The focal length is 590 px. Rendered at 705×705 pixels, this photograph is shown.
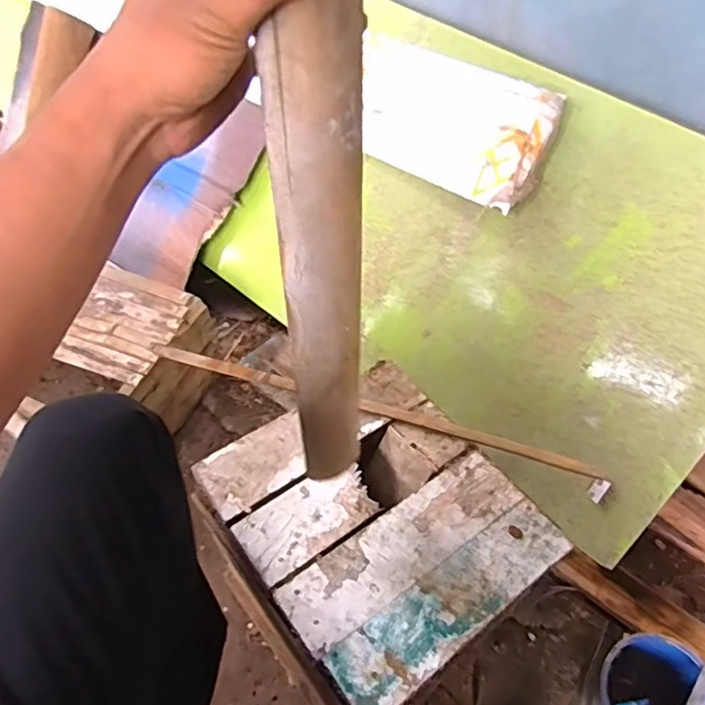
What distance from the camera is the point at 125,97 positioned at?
30.6 cm

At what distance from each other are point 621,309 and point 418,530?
0.48 meters

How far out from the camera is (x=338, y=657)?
546 millimetres

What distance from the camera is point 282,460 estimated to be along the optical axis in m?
0.69

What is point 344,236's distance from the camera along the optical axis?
397 millimetres

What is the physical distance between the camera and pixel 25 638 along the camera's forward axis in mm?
431

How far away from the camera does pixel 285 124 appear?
1.087 feet

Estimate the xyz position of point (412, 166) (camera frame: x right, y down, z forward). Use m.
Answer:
(0.107, -0.315, 1.045)

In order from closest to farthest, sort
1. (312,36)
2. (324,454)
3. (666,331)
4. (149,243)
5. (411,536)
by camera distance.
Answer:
(312,36) → (324,454) → (411,536) → (666,331) → (149,243)

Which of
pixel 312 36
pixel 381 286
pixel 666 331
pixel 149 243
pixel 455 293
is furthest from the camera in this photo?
pixel 149 243

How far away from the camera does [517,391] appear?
95.6 cm

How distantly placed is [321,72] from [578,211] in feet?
2.27

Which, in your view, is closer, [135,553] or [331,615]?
[135,553]

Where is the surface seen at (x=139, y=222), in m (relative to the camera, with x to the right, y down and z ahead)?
(-0.459, -0.277, 1.371)

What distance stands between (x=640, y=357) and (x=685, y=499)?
291mm

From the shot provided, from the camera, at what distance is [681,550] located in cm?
95.6

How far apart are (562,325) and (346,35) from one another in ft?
2.24

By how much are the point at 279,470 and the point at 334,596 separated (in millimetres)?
162

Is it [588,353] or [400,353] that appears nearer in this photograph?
[588,353]

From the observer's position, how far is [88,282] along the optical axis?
0.34m

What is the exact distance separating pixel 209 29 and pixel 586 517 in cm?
82.3

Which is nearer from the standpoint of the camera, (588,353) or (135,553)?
(135,553)

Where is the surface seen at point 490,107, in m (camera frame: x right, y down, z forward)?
(0.219, -0.378, 0.946)
